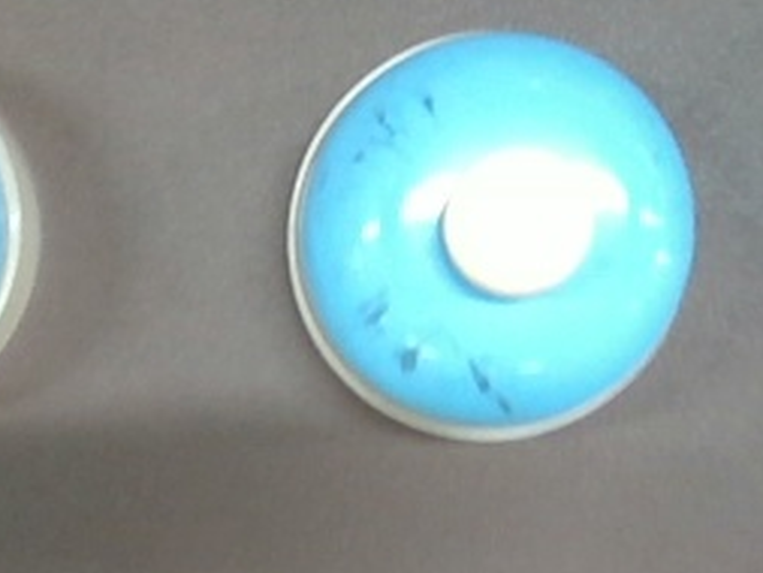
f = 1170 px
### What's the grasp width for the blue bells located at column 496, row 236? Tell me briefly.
Maybe 5.8 centimetres.

